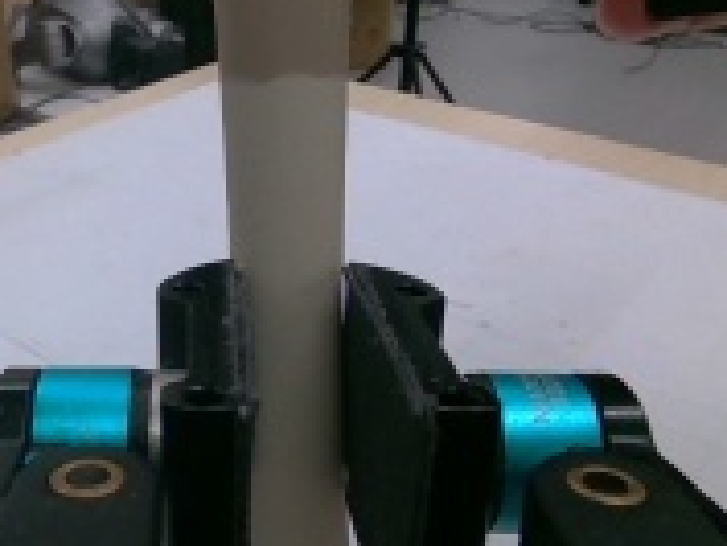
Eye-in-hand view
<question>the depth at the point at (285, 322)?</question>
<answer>Roughly 0.093 m.</answer>
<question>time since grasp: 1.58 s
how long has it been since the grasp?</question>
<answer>1.58 s</answer>
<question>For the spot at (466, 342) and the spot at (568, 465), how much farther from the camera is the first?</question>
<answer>Close to 0.301 m.</answer>
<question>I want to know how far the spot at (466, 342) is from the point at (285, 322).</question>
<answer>Close to 0.289 m.</answer>
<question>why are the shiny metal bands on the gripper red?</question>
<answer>they aren't red, they're a bright turquoise blue.</answer>
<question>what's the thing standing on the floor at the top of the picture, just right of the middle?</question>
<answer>a black tripod stand</answer>
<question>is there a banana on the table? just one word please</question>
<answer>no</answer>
